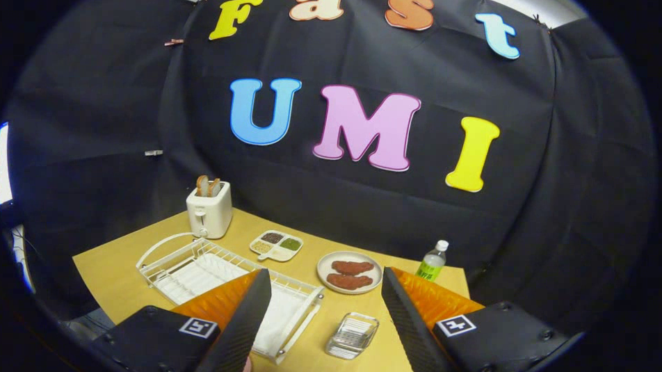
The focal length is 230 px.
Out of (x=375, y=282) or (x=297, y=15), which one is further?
(x=297, y=15)

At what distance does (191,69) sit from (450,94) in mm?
1200

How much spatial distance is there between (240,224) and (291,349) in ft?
1.994

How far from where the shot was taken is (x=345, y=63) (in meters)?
0.700

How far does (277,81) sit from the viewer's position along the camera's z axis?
2.559ft

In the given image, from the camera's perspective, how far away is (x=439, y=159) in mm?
731

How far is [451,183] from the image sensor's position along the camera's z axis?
2.442 ft

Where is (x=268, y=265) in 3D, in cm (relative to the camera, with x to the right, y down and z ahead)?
(-18.5, 27.4, 62.3)

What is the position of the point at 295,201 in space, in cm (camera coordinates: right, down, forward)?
(-14.2, 7.5, 91.2)

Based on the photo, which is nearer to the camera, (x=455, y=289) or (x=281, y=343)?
(x=281, y=343)

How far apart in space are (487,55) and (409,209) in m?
0.761

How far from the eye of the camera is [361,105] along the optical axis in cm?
73.8

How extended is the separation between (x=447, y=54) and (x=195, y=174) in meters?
1.261

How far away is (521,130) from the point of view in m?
0.612

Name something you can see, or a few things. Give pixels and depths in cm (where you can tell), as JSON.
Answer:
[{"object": "white dish rack", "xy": [213, 269], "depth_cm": 55.1}, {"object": "plate", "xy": [349, 272], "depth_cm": 61.8}, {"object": "small clear basket", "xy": [352, 335]}]

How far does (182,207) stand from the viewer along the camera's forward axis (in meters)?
1.049

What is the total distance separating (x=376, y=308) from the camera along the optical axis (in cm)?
49.6

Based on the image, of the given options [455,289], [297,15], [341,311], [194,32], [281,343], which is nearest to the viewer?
[281,343]
